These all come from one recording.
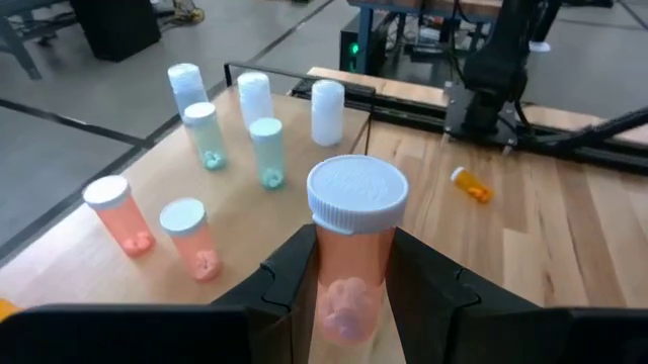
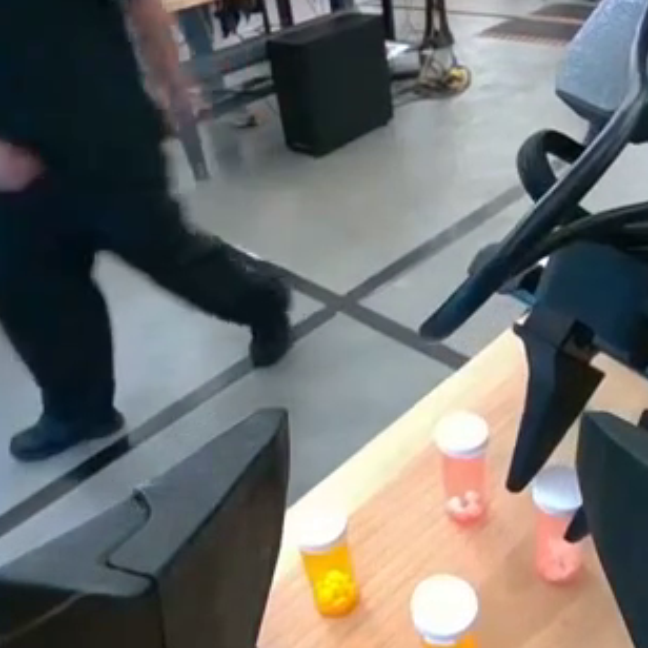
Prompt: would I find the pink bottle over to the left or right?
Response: right

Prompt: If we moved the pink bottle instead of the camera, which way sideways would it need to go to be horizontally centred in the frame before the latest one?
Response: right

